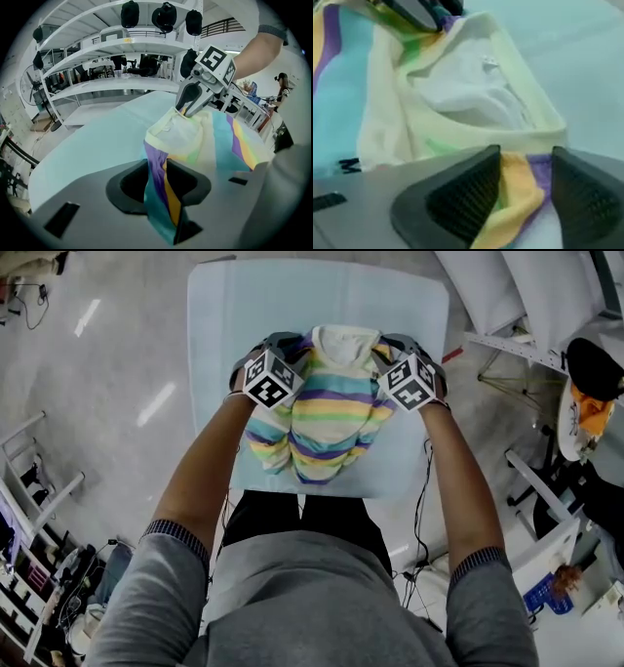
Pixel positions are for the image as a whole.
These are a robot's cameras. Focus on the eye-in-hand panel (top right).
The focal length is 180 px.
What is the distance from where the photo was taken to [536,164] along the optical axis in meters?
0.116

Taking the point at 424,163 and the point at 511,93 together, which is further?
the point at 511,93

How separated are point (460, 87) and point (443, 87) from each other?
1.5 centimetres

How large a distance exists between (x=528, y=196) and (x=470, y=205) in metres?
0.037

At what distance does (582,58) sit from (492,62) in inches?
3.24

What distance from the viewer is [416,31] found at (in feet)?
0.595

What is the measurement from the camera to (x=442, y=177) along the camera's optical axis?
0.088 meters

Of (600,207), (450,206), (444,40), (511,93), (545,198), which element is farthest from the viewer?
(444,40)

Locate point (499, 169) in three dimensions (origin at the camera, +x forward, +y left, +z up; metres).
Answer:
(0.119, -0.018, -0.029)

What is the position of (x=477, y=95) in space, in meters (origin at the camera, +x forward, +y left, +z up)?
(0.139, -0.006, 0.021)

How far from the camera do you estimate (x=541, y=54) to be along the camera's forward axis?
0.145 meters

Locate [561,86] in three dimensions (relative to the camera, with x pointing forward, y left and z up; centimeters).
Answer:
(12.9, -7.2, 2.7)

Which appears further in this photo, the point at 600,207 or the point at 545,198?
the point at 545,198

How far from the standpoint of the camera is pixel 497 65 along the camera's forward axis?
0.468 ft

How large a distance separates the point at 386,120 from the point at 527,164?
11.7 centimetres

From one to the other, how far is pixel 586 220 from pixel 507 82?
106mm

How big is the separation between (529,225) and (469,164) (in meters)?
0.064

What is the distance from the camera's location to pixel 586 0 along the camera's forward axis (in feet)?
0.520

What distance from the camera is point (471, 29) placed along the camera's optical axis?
0.158m

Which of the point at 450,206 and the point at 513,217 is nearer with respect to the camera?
the point at 450,206

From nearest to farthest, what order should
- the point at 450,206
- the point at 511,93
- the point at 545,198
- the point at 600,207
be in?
the point at 600,207 → the point at 450,206 → the point at 545,198 → the point at 511,93

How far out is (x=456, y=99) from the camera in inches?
5.67

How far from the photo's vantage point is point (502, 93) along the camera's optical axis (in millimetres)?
136
